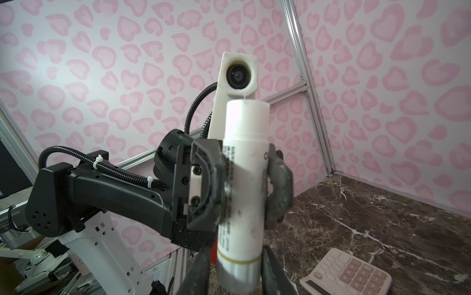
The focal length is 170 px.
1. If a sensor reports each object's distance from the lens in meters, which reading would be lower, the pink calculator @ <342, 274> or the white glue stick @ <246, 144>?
the white glue stick
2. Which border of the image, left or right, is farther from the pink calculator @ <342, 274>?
left
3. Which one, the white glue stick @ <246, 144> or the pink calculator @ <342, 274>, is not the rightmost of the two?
the white glue stick
